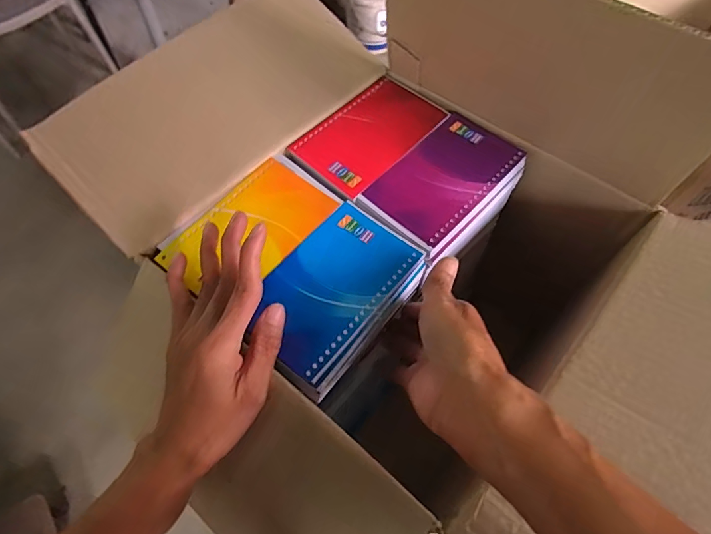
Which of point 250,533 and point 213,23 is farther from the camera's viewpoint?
point 213,23

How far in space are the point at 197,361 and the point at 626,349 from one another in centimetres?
27.6

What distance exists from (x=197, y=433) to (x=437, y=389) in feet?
0.486

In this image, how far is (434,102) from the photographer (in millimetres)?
429

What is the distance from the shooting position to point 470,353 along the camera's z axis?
0.776 ft

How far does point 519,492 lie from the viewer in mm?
211

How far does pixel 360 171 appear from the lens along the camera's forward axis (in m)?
0.388

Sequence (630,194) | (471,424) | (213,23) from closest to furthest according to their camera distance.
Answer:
(471,424)
(630,194)
(213,23)

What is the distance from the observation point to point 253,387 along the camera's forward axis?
281 millimetres

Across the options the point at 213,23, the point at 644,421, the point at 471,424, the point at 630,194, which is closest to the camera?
the point at 471,424

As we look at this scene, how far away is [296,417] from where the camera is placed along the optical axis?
28.6cm

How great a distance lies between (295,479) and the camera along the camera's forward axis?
0.291m

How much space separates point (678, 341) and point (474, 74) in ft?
0.906

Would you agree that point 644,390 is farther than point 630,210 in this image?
No

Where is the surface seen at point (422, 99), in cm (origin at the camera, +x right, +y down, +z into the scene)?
(6.6, -16.4, 43.1)

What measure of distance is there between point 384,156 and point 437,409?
0.772ft

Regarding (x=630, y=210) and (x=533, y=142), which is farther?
(x=533, y=142)

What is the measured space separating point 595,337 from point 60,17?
9.172 feet

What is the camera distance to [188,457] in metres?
0.271

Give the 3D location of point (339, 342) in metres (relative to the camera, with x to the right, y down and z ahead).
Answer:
(-0.011, 0.053, 0.311)

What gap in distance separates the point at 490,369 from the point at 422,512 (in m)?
0.099

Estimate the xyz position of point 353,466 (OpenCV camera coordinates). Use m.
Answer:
(-0.001, 0.123, 0.274)

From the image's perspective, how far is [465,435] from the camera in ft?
0.755
